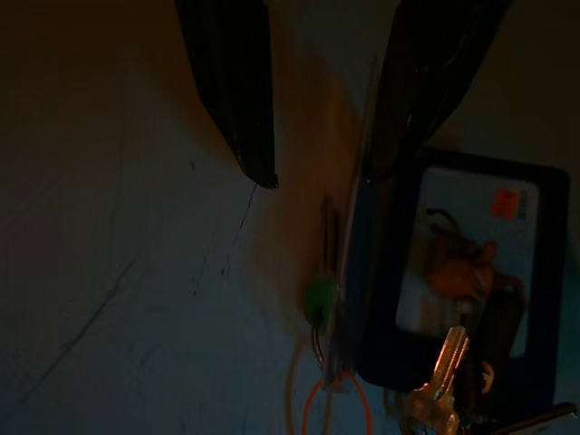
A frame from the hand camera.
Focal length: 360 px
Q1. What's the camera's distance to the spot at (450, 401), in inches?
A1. About 4.1 inches

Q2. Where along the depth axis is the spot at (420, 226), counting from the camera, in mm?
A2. About 129 millimetres

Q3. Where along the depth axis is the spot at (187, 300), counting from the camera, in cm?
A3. About 12.6 centimetres

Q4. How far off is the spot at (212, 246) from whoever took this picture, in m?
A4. About 0.129 metres

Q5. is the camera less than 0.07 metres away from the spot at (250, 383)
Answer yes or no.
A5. No

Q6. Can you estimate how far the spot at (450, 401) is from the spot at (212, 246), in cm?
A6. About 9.1 centimetres

